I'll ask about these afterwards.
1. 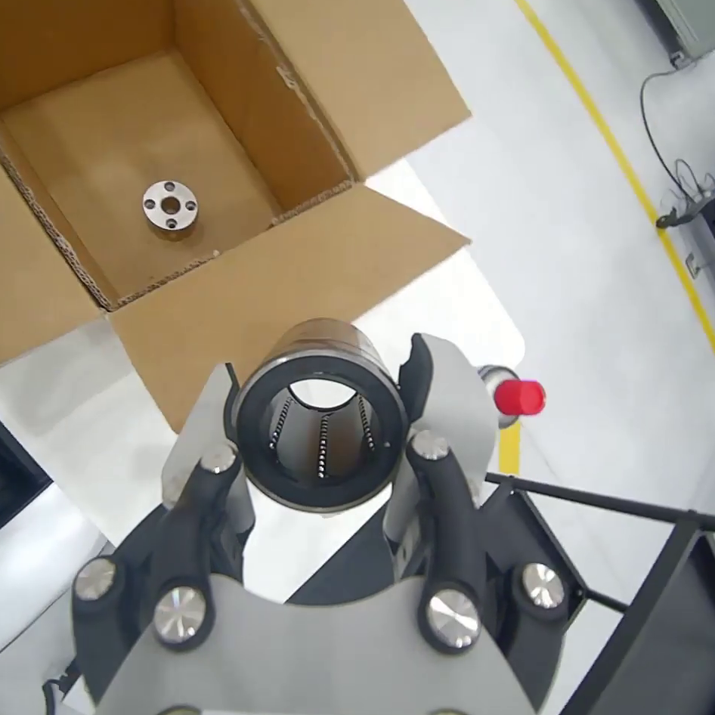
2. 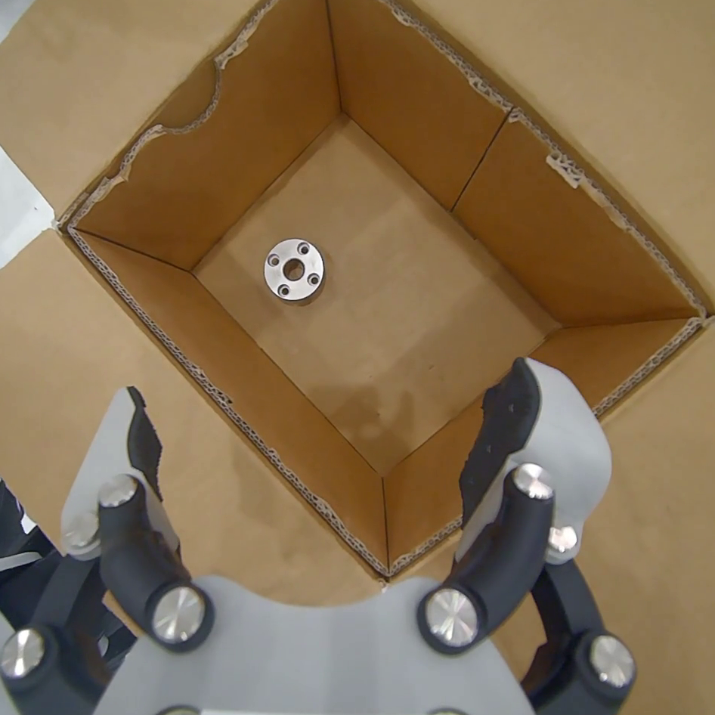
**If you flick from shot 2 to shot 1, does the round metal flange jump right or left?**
left

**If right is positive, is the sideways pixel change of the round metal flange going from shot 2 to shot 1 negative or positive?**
negative

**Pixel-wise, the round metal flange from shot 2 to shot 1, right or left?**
left

